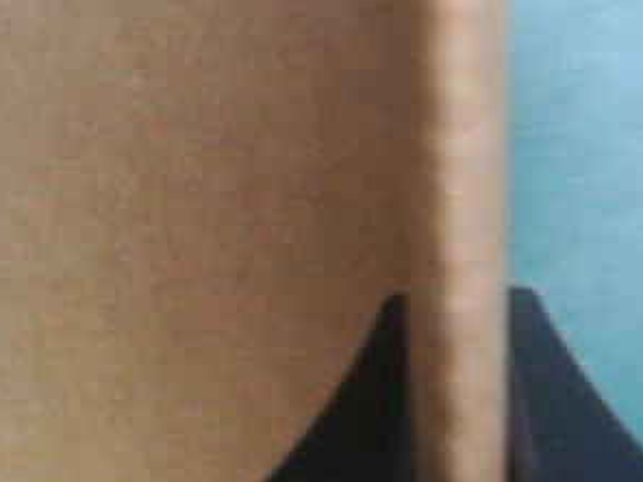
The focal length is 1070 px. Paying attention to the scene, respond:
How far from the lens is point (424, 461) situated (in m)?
0.087

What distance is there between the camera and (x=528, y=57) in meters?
0.232

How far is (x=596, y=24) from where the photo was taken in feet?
0.751

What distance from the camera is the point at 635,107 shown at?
0.763 ft

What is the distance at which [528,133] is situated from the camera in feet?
0.772

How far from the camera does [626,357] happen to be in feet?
0.808

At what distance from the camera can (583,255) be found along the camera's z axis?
0.241m

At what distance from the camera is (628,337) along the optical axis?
24.5 cm
